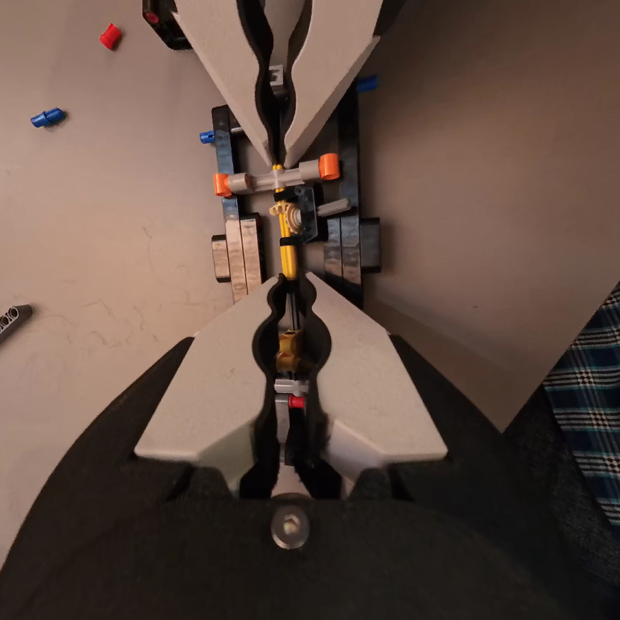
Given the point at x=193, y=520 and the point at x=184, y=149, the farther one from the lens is the point at x=184, y=149.
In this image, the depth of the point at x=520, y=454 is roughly seventeen centimetres.
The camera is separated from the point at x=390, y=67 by fourteen centimetres.
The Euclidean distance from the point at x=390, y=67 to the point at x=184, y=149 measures ten centimetres.
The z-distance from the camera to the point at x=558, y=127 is thirteen centimetres.
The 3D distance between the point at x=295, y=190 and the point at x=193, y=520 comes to twelve centimetres.
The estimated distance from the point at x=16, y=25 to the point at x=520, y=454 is thirty-four centimetres.
